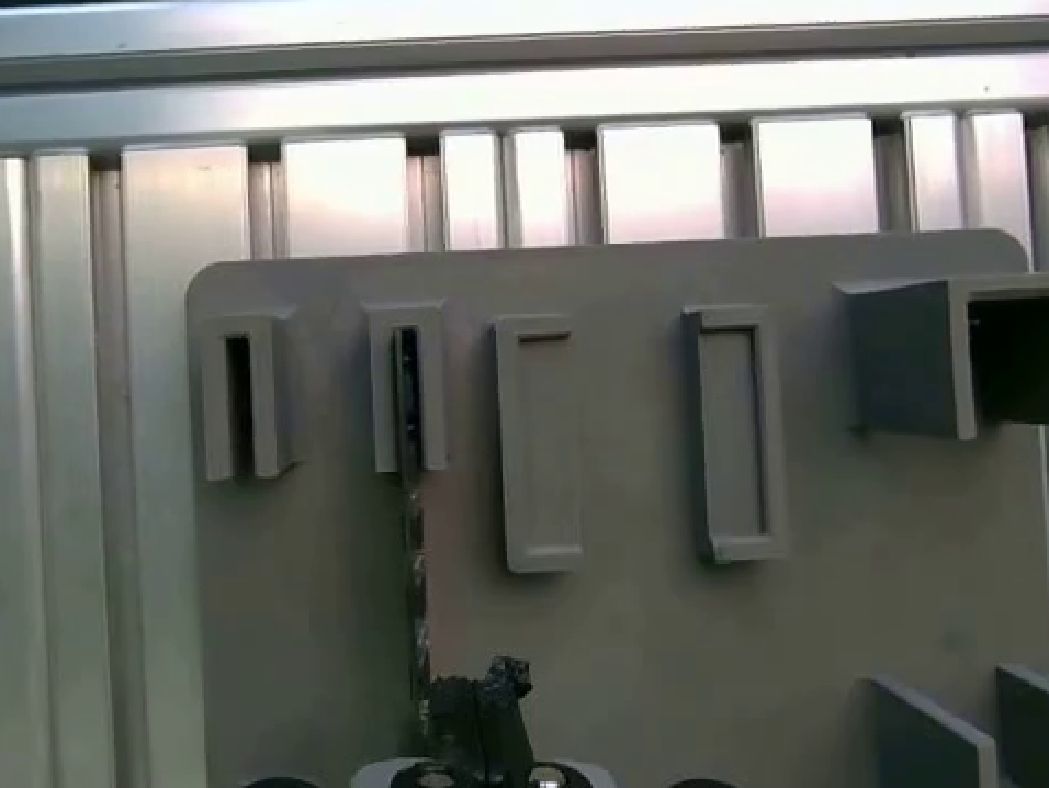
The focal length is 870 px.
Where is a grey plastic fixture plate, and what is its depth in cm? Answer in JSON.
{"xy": [705, 617], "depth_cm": 20.9}
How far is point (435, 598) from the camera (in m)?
0.21
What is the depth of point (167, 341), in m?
0.21
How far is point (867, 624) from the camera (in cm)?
21.0
